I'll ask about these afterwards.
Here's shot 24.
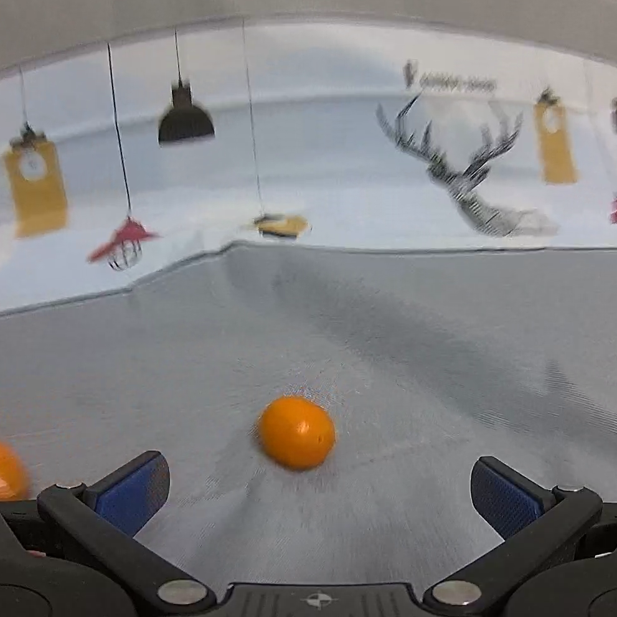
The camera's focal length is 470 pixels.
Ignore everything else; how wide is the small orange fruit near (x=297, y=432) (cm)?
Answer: 3.9 cm.
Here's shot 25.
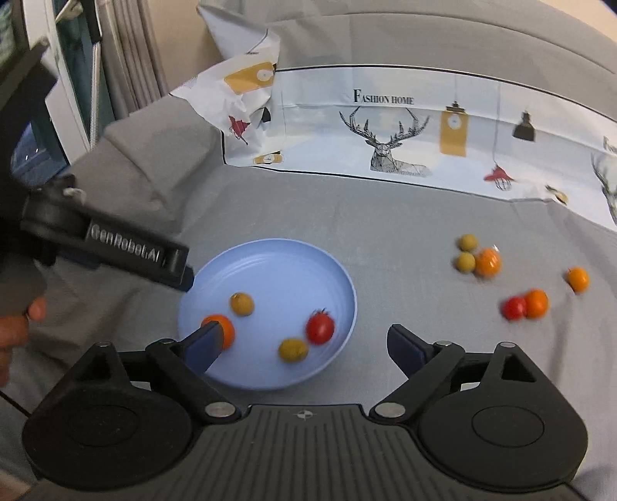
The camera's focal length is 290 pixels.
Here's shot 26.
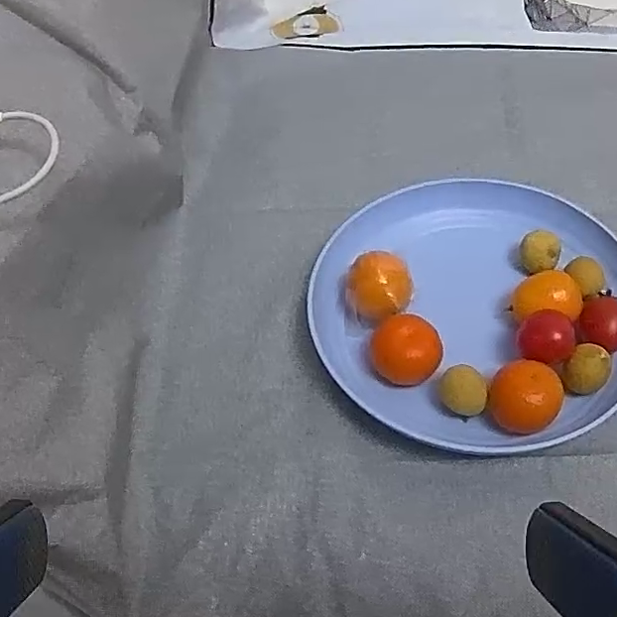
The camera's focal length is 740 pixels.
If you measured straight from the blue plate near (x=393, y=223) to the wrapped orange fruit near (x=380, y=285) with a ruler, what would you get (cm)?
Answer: 6.8 cm.
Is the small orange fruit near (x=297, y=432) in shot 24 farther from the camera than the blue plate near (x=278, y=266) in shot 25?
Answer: No.
